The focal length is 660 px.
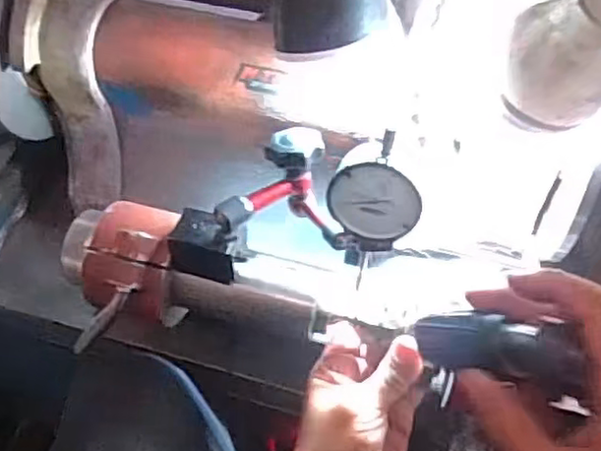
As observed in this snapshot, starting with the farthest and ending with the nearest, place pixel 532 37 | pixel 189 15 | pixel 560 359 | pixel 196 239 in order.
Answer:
pixel 189 15, pixel 196 239, pixel 532 37, pixel 560 359

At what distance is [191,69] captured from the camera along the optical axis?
0.552 m

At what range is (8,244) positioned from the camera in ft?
2.357

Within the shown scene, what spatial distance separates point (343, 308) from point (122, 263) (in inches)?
5.96

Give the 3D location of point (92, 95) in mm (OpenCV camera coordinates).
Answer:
(-184, -115, 583)

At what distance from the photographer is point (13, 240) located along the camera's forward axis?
0.720 meters

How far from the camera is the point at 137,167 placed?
25.90 inches

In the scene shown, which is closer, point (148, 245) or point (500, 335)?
point (500, 335)

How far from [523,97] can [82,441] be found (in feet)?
1.244

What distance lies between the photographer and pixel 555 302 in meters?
0.294

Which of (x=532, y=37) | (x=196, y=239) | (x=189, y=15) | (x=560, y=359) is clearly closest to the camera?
(x=560, y=359)

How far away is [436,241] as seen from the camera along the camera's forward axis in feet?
2.020

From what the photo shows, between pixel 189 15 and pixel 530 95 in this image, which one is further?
pixel 189 15

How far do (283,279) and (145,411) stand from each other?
160 millimetres

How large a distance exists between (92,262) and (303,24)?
212 mm

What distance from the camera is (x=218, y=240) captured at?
17.26 inches

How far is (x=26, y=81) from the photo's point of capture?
594mm

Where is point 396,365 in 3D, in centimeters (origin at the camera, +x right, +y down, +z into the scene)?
(6.3, 9.2, 44.0)

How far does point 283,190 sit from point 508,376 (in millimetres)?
194

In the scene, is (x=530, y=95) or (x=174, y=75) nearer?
(x=530, y=95)

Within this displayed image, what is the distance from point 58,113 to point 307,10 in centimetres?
32.5

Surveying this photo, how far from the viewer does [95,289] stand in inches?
17.90

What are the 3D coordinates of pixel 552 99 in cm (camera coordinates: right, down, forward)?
(14.3, -7.1, 38.1)
